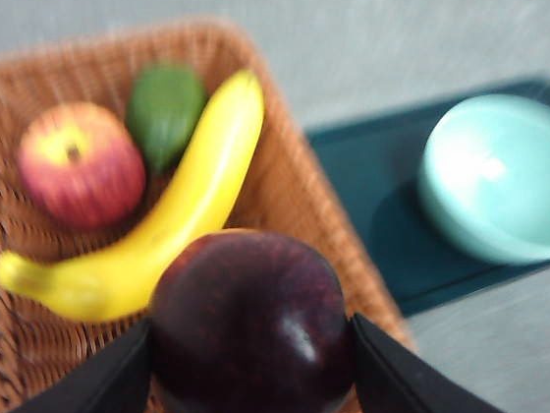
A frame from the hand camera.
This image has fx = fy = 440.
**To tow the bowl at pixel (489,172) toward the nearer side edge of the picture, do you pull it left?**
No

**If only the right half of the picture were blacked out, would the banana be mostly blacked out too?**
No

